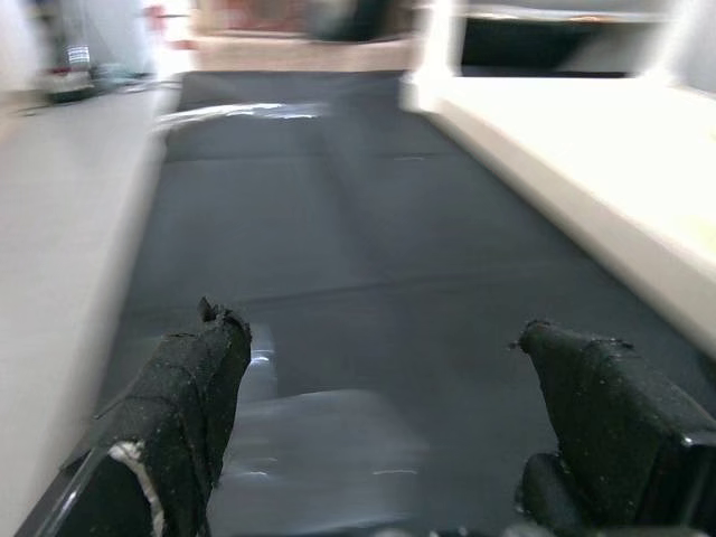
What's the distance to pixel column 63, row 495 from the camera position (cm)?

5.3 centimetres.

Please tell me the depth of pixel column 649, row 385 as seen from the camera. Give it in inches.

2.7 inches.

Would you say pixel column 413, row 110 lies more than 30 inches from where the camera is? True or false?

False.

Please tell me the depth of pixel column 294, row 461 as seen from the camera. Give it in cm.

18.3 centimetres.

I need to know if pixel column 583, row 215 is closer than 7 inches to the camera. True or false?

False.

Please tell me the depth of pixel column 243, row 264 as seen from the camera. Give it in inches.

11.6 inches.

